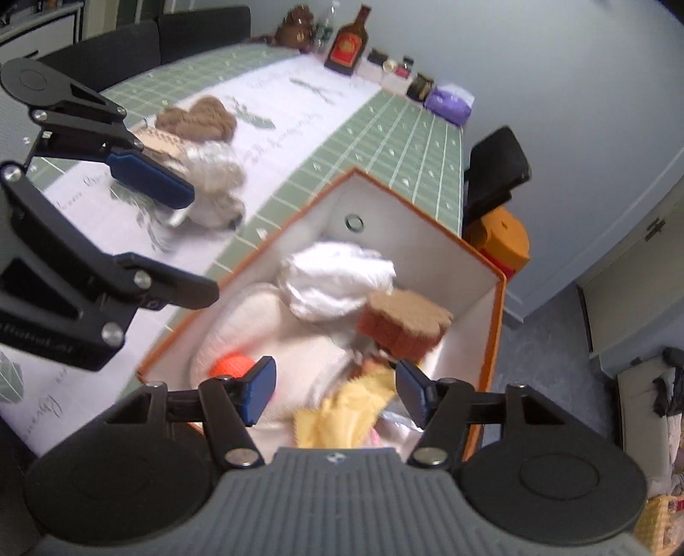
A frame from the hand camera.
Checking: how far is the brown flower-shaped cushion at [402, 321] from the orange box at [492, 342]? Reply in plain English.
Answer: About 89mm apart.
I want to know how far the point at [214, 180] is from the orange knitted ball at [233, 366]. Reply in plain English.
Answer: Roughly 187mm.
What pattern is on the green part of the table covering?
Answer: A grid of pale lines
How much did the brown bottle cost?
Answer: The photo can't show what the bottle cost.
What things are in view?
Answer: Open box, cloths, orange ball, brown block, bottles, jars, table, black chairs, gripper
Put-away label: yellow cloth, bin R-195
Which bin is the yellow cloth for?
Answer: Bin R-195
